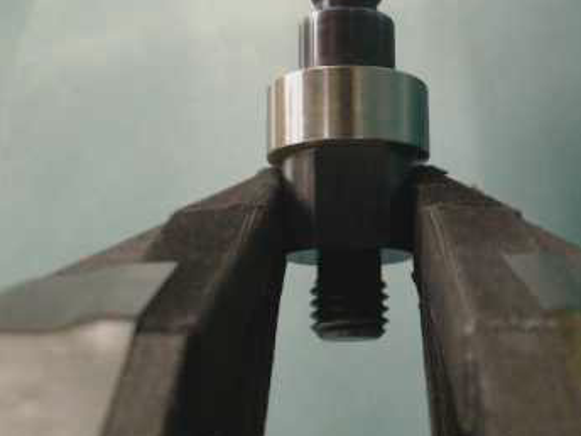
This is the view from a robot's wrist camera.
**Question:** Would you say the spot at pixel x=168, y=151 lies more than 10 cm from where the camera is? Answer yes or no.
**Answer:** Yes.

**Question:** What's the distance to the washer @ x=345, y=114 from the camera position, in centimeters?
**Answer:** 15.5 cm.

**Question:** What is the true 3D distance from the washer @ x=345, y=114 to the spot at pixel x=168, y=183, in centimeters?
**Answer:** 11.5 cm.

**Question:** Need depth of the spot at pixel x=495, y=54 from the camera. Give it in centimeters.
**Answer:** 25.1 cm.

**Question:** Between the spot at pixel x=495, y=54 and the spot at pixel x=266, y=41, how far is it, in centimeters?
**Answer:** 6.1 cm.

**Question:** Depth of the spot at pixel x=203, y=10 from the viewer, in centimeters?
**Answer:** 29.2 cm.

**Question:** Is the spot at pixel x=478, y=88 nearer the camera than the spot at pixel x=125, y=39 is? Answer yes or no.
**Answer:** Yes.

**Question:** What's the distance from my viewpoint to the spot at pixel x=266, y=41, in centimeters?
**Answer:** 27.8 cm.

